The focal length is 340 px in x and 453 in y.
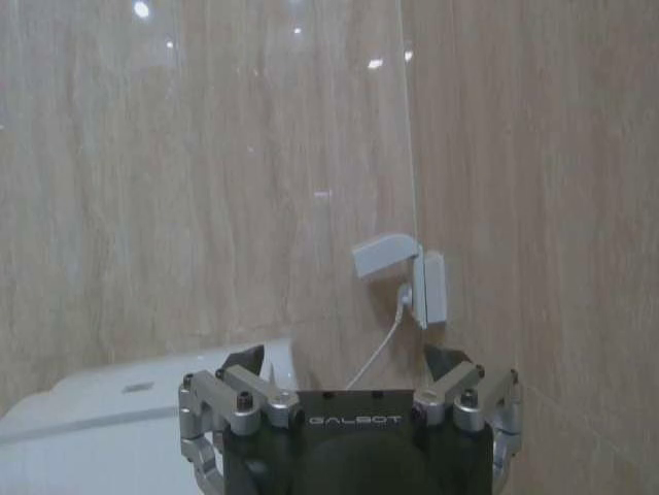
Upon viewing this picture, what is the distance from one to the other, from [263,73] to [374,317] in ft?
1.53

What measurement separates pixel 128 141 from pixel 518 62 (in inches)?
29.24

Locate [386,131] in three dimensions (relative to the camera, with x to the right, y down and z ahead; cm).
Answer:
(12.3, -20.0, 73.3)

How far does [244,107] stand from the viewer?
72.9 cm

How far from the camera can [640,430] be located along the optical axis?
22.9 centimetres

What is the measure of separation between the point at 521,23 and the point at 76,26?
0.88 m

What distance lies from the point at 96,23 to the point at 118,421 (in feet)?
2.21

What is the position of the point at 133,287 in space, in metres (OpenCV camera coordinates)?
(-0.433, 0.057, 0.727)

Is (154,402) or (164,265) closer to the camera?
(154,402)

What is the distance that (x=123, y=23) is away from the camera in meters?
0.73

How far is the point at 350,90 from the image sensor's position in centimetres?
73.4

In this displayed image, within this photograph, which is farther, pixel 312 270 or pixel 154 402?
pixel 312 270

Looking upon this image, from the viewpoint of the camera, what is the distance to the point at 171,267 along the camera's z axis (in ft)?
2.39

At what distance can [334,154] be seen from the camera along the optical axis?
732 mm

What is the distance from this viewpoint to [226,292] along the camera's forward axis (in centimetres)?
73.1

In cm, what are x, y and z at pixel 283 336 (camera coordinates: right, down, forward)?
(-10.4, 13.8, 73.1)

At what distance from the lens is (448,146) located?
1.758 ft

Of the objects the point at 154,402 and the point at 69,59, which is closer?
the point at 154,402

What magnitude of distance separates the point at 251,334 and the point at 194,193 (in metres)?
0.26

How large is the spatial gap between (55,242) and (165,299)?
0.26 metres

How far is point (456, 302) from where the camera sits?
55.3 cm
